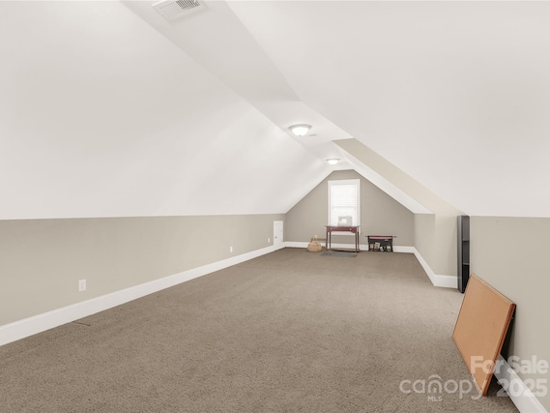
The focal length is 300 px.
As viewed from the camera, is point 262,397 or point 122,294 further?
point 122,294

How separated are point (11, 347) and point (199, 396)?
6.03ft

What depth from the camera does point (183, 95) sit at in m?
2.77

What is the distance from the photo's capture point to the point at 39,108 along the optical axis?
1977 millimetres

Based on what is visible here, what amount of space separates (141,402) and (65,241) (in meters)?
2.03

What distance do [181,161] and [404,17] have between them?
3.01 m

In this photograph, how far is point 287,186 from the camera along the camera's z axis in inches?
284

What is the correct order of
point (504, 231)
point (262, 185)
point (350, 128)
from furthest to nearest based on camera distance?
point (262, 185) > point (350, 128) > point (504, 231)

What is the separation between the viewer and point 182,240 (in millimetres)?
4687

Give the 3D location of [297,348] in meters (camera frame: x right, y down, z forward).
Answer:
(0.18, 1.17, 2.46)

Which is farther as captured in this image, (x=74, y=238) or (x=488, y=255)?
(x=74, y=238)

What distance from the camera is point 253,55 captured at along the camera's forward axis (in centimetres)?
244

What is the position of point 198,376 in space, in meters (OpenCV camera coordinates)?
(-0.52, 1.16, 2.01)

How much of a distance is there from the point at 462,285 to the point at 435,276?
1.44 feet

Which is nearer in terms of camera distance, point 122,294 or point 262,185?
point 122,294

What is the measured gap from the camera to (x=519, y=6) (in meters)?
0.79

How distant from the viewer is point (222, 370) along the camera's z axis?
2.10 metres

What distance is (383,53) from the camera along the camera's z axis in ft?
4.34

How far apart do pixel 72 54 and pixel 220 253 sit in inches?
172

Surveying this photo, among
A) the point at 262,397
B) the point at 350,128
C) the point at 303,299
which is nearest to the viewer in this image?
the point at 262,397

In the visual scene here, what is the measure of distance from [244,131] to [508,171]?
3128 mm

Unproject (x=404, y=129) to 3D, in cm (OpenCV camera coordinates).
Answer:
(86, -52, 203)

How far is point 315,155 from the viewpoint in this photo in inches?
261
